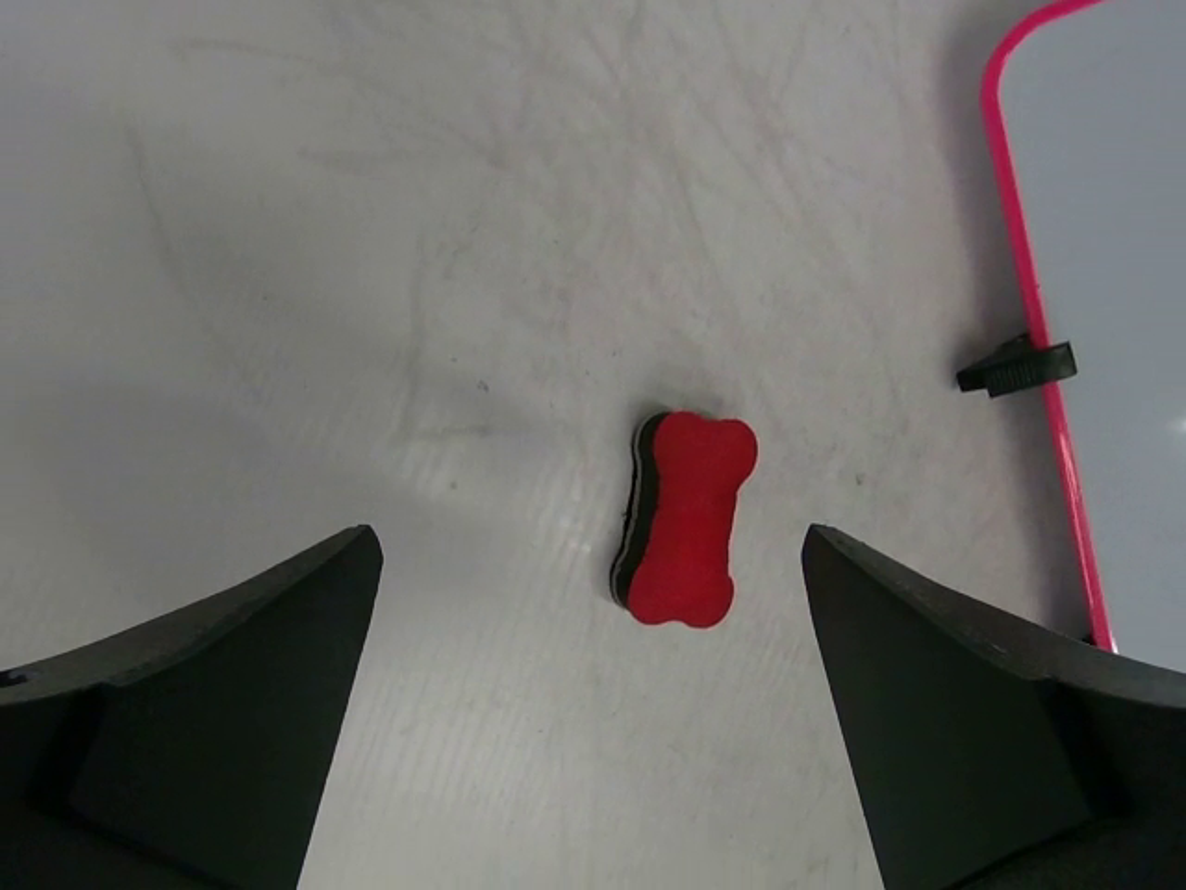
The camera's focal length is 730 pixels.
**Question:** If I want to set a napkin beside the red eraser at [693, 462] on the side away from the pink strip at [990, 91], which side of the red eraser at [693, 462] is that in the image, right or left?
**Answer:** left

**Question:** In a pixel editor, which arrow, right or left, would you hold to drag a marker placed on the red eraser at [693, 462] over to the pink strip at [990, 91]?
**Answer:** right

